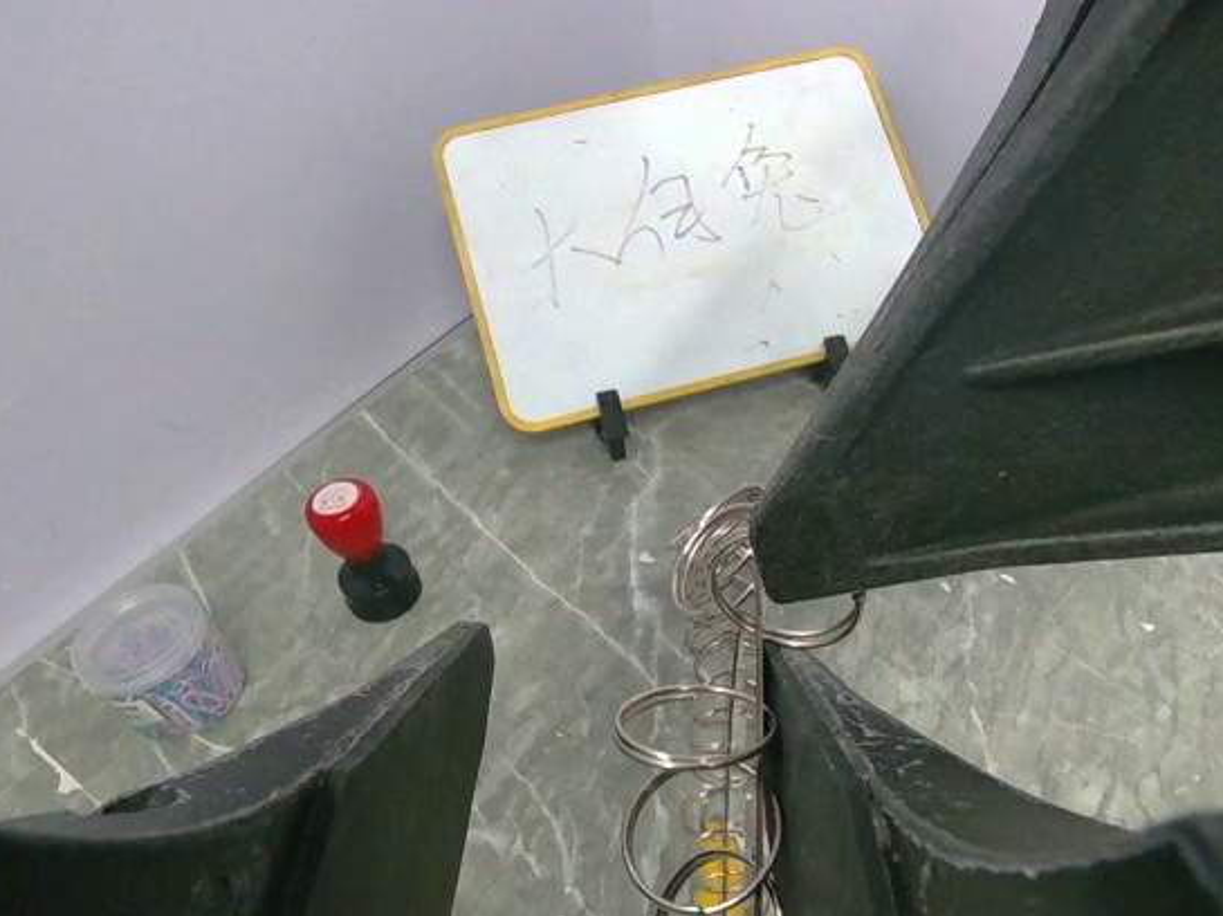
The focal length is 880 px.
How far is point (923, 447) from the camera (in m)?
0.103
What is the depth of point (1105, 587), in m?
0.435
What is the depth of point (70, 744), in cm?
43.9
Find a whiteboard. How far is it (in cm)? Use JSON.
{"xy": [669, 241], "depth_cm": 55.8}
